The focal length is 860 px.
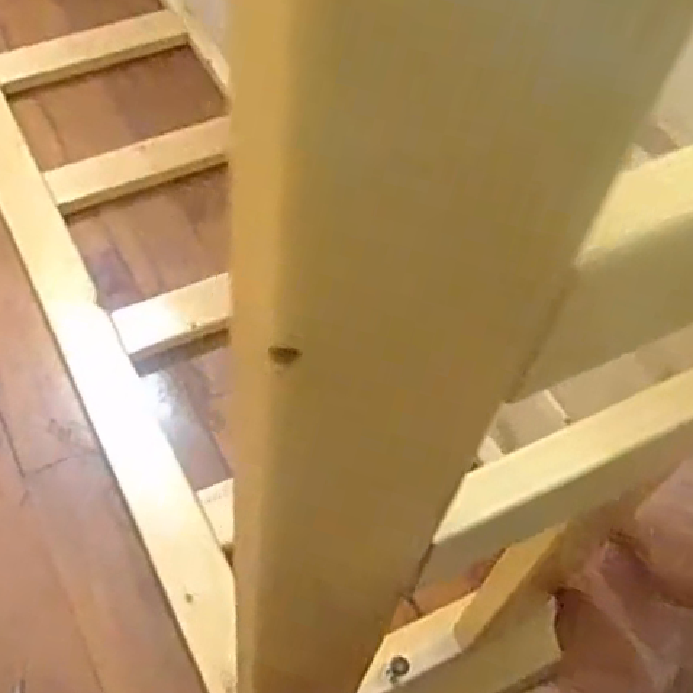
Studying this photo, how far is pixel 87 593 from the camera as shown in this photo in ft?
2.354

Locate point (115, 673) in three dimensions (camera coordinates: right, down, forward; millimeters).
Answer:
(-192, 271, 686)

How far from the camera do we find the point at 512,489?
32.2cm

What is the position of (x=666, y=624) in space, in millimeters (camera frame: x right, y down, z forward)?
(182, 161, 514)

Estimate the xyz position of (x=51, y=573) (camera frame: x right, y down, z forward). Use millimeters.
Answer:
(-258, 198, 722)

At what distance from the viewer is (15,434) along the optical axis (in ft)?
2.604

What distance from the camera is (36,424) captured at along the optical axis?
2.649 feet

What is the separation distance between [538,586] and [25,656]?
41.5cm

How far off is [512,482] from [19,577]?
540 millimetres

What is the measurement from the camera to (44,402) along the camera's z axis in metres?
0.822

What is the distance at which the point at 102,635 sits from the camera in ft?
2.294

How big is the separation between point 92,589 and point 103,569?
2.1cm

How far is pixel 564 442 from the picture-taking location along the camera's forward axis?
0.335 metres

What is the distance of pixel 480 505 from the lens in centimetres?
31.6

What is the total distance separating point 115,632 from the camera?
2.305ft
